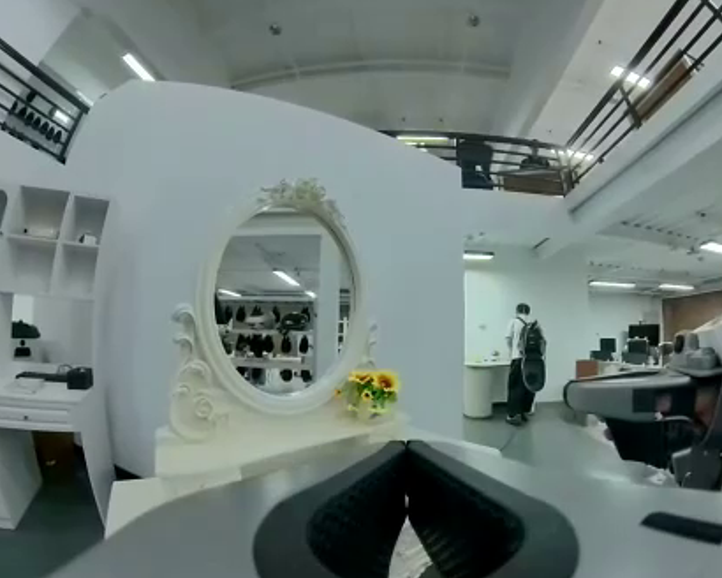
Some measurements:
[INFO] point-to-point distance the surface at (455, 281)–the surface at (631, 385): 112.7 centimeters
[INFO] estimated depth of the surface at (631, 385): 12.5 centimeters
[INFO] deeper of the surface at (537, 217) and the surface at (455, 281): the surface at (537, 217)
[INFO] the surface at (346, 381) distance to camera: 81.7 centimeters
